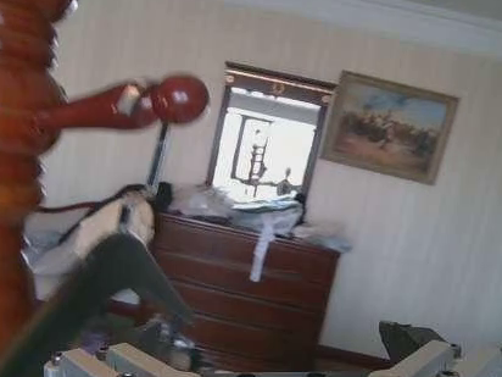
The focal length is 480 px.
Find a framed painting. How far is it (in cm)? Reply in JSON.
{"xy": [388, 128], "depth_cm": 329.7}
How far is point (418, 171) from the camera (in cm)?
333.0
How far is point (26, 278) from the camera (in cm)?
35.4
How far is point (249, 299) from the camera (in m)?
2.998
